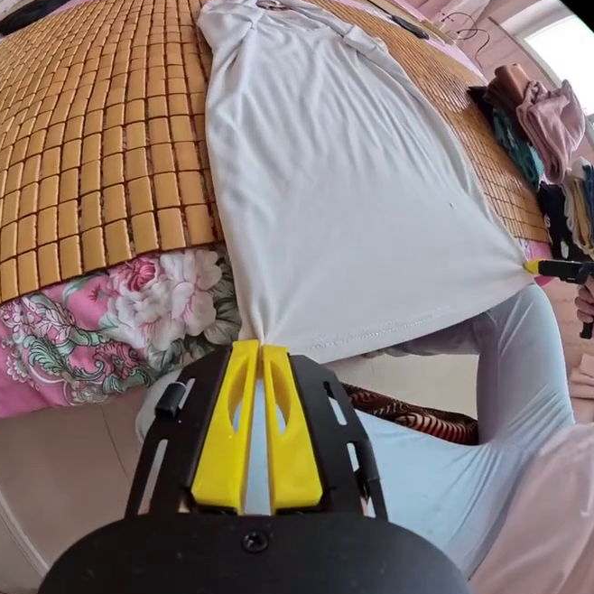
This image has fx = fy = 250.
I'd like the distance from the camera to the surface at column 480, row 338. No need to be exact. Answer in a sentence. The distance from the camera to the surface at column 480, row 338 is 399 mm.
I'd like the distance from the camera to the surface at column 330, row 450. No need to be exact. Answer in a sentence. The distance from the camera to the surface at column 330, row 450 is 67 mm.
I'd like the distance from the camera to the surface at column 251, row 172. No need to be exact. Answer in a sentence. The distance from the camera to the surface at column 251, row 172 is 222 mm.
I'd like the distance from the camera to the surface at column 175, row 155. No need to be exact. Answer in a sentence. The distance from the camera to the surface at column 175, row 155 is 208 mm.
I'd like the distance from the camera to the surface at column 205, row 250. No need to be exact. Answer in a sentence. The distance from the camera to the surface at column 205, row 250 is 205 mm.
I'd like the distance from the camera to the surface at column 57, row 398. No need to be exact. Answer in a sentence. The distance from the camera to the surface at column 57, row 398 is 154 mm.
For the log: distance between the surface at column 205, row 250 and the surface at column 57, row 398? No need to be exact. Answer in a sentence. The Euclidean distance from the surface at column 205, row 250 to the surface at column 57, row 398 measures 199 mm.
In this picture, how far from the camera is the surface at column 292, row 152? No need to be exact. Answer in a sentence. The distance between the lens and the surface at column 292, row 152 is 243 mm.
